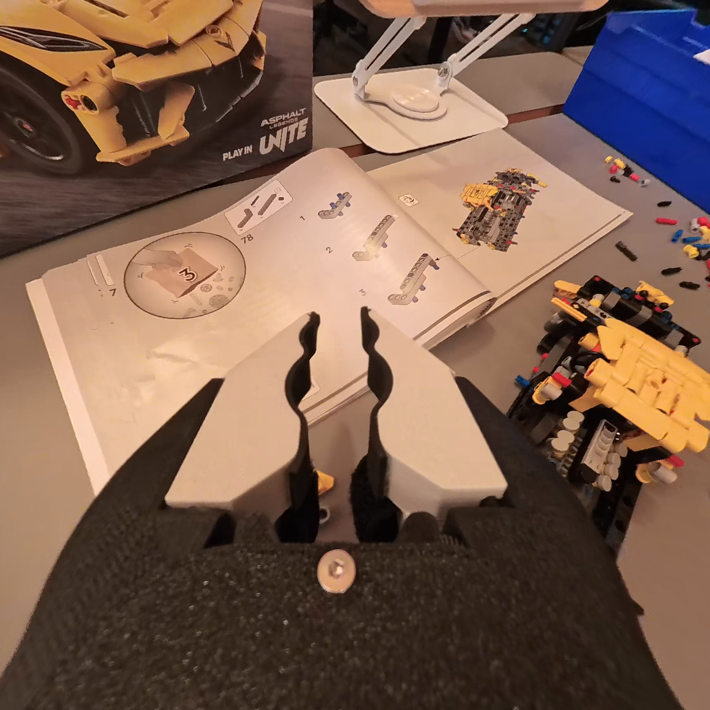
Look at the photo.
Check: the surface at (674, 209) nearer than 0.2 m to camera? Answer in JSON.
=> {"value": false}
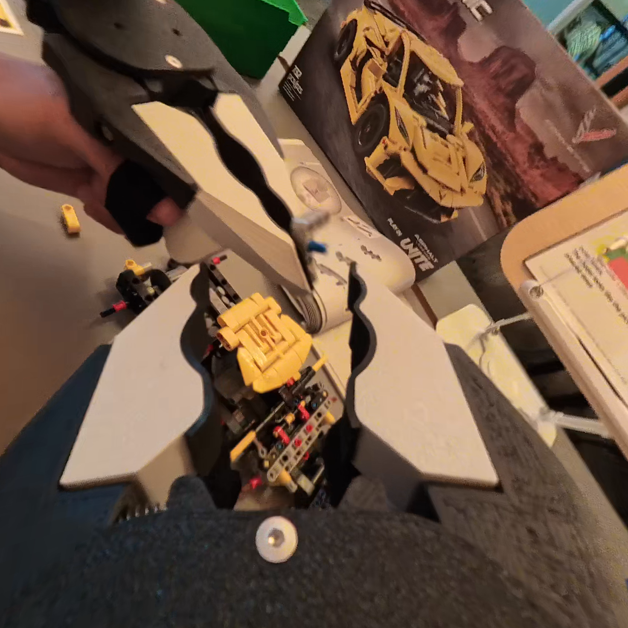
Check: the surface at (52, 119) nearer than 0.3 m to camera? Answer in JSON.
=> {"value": true}
